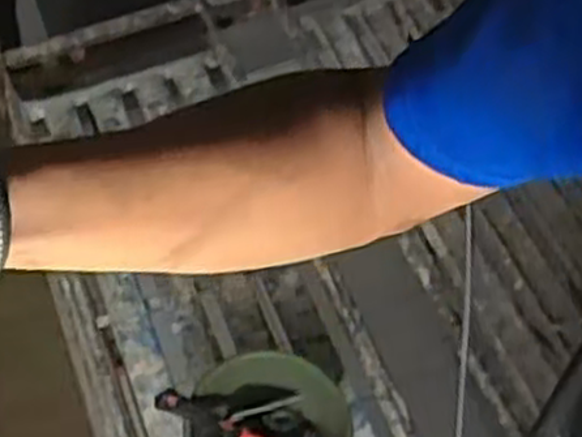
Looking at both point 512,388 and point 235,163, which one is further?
point 512,388

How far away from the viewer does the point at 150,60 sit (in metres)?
1.969

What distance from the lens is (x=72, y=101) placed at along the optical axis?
2015 millimetres

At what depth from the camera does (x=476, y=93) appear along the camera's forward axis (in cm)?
42.0

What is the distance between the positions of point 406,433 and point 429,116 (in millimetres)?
1291

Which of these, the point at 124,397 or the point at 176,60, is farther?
the point at 176,60

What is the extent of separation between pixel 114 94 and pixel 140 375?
2.044 ft

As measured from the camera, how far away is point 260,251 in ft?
1.600

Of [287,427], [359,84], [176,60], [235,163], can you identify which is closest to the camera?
[235,163]

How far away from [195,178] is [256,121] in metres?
0.075

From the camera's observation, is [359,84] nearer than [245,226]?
No

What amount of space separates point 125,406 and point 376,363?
1.371 ft

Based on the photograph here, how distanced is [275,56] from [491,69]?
1.659 metres

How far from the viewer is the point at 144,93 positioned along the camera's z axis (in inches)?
79.76

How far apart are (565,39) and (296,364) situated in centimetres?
126.1

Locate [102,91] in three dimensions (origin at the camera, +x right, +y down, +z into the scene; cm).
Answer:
(-37.8, -25.4, 200.1)

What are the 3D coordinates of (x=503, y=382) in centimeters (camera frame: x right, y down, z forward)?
(34.7, 26.9, 166.4)

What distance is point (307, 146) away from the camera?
46.9 centimetres

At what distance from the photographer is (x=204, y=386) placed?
1522 millimetres

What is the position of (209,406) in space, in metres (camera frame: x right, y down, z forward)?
(-0.123, 0.284, 1.526)

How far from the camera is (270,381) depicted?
1.567 m

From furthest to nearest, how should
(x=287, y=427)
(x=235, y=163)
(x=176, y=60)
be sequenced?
(x=176, y=60) > (x=287, y=427) > (x=235, y=163)

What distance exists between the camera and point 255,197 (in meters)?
0.460
